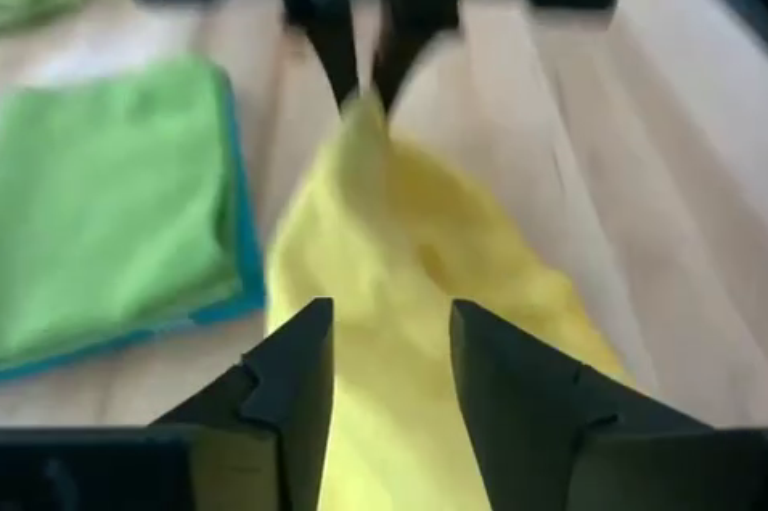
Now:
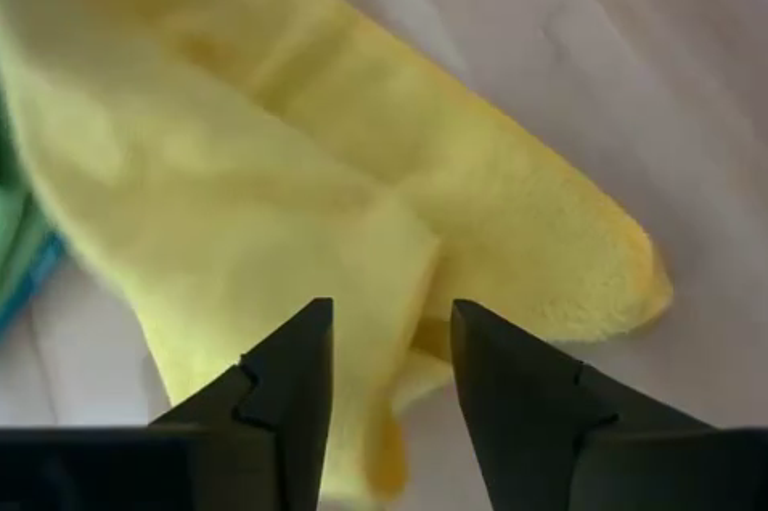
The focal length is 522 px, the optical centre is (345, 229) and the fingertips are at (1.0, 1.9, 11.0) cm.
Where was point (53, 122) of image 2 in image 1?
[323, 243]
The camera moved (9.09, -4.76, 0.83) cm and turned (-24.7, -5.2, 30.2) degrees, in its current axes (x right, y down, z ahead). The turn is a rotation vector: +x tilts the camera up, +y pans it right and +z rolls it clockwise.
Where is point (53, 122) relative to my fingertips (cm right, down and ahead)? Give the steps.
Match in image 1: (323, 243)
Lens distortion: small
With the camera's turn undone = (323, 243) rotated by (24.7, 5.2, -30.2) degrees = (318, 14)
Shift in x = 318 - 53 = 265 px
Pixels from centre = 318 - 345 = -27 px
Depth = (focal length * move right - pixels from centre * move ahead) / shift = (522 * 9.09 - (-27) * 0.83) / 265 = (4744.98 - (-22.41)) / 265 = 4767.39 / 265 = 18.0 cm
Right of the camera = (x - centre x) * depth / focal length = (53 - 345) * 18.0 / 522 = -10.1 cm
Down from the camera = (y - centre y) * depth / focal length = (122 - 229) * 18.0 / 522 = -3.7 cm
From the fingertips = (right, down, depth) - fingertips = (-10.1, -3.7, 18.0) - (1.0, 1.9, 11.0) = (-11.1, -5.6, 7.0) cm
Would closing now pinch that exact spot? no
